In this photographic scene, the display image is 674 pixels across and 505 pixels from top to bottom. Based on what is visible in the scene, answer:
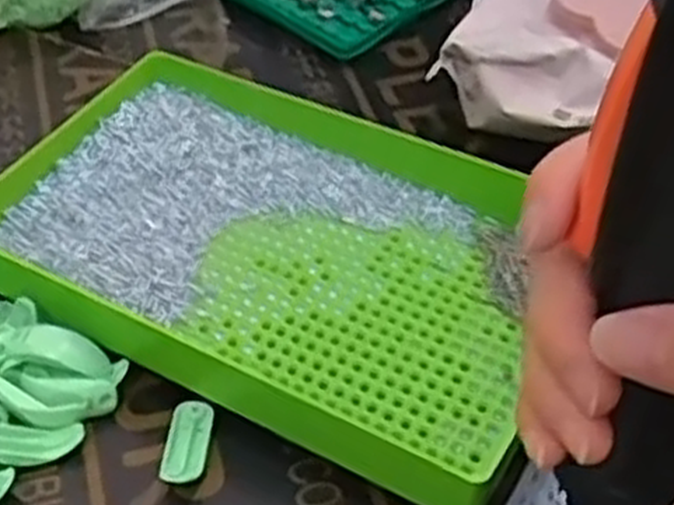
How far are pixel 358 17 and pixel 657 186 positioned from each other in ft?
1.001

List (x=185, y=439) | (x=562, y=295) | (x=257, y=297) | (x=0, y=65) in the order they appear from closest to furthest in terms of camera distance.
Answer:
(x=562, y=295), (x=185, y=439), (x=257, y=297), (x=0, y=65)

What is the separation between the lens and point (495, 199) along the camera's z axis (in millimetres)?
435

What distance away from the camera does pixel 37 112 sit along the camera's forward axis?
517 millimetres

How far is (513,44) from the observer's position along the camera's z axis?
467mm

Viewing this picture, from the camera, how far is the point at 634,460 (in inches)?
10.51

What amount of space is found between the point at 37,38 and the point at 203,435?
0.303 m

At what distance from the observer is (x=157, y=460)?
0.365 metres

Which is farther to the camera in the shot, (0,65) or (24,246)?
(0,65)

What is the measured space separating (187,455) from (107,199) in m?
0.131

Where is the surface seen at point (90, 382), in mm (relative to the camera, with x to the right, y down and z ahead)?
(-95, 50, 376)

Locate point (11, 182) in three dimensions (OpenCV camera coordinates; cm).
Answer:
(-14.4, -3.1, 43.4)

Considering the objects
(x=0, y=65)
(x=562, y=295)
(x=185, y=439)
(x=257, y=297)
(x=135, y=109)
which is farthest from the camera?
(x=0, y=65)

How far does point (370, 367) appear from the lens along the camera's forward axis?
0.386 m

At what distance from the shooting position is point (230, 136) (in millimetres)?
470

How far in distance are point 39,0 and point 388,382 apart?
1.075ft

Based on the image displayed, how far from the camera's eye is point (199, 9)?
0.578 meters

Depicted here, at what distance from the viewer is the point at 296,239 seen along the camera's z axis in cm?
43.4

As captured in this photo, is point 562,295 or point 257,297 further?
point 257,297

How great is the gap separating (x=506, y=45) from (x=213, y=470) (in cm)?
23.7

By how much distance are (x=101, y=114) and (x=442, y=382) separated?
208 mm

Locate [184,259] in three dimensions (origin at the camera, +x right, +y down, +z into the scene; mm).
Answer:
(-65, 3, 418)
